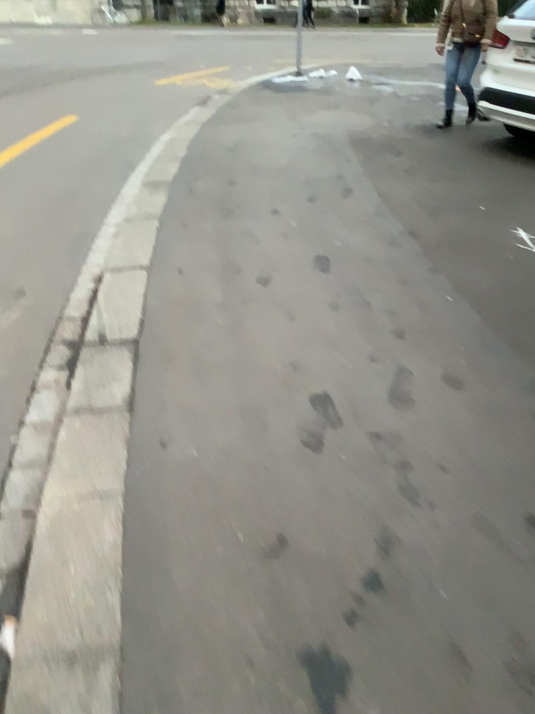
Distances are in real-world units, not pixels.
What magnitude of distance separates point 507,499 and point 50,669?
1.29m

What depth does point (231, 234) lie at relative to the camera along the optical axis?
3.76 metres

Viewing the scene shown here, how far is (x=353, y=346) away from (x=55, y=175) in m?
3.59

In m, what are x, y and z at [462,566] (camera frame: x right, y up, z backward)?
(0.51, -0.56, -1.53)

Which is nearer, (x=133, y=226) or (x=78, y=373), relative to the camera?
(x=78, y=373)

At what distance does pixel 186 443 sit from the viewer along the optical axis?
6.55 ft

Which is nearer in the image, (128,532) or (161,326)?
(128,532)

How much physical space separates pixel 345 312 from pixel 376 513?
1288 mm

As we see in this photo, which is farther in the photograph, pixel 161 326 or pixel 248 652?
pixel 161 326

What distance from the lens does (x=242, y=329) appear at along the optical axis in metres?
2.70

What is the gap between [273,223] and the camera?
393 centimetres

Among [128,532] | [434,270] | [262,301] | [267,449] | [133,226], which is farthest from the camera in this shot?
[133,226]

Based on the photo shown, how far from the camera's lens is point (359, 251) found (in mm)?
3490

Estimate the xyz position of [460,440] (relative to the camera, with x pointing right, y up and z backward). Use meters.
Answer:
(0.65, -0.31, -1.97)

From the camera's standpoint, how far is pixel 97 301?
3035 millimetres

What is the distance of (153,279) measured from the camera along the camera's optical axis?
3.22m

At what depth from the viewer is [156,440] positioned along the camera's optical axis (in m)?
2.02

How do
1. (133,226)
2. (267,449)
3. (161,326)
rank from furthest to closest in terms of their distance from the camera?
(133,226), (161,326), (267,449)

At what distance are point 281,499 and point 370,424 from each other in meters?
0.49

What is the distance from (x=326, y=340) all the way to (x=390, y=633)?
1.40m

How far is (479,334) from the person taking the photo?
2.60m

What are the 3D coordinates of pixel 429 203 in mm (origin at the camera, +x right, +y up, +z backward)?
(1185, 1059, -4281)

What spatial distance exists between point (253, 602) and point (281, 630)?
0.33ft
